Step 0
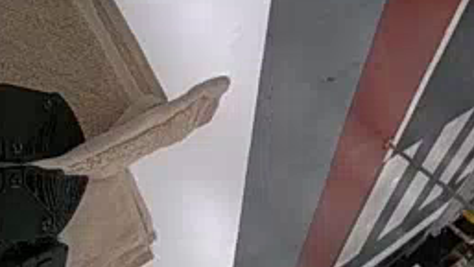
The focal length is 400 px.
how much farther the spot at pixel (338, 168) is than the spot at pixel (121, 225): 2.71 m
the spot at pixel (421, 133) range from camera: 3.97 m
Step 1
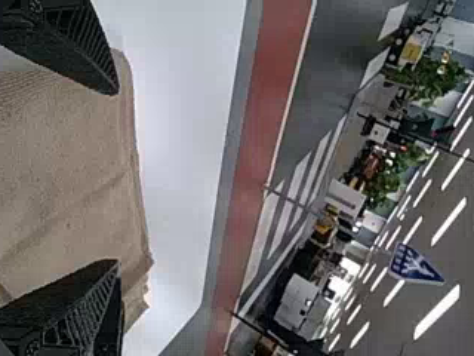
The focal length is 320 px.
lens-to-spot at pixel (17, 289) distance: 0.32 m
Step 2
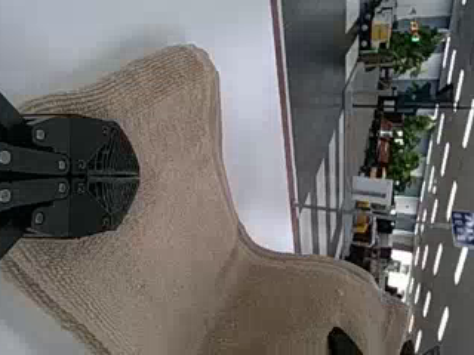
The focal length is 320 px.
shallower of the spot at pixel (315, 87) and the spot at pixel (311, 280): the spot at pixel (311, 280)
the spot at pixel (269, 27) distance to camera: 0.38 m
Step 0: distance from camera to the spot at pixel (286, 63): 2.04 m
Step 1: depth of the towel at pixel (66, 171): 0.31 m
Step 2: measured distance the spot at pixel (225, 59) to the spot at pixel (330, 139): 5.00 m
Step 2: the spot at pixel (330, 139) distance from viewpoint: 5.05 m
